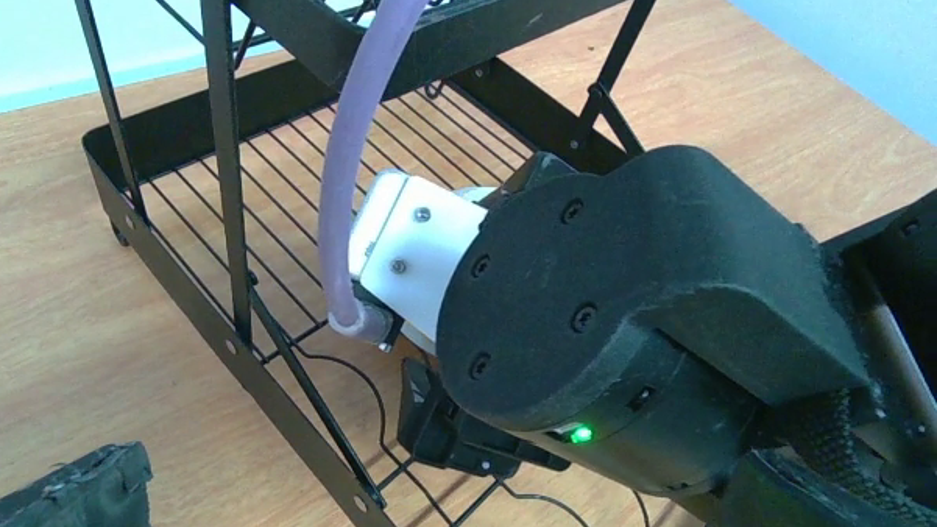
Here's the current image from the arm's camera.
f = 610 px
Q: What depth does the camera see the dish rack at pixel (x=186, y=184) at in cm? A rough figure will do. Don't use digits.
A: forty-two centimetres
Q: is the dish rack at pixel (x=186, y=184) on the gripper's right side
A: no
